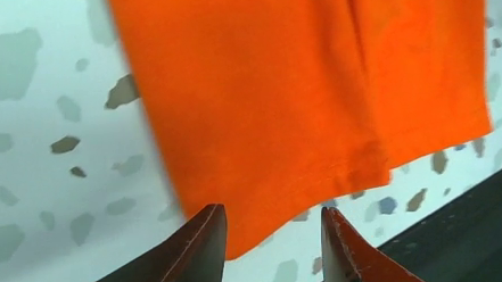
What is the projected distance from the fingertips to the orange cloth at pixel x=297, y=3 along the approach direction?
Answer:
Approx. 10.5 centimeters
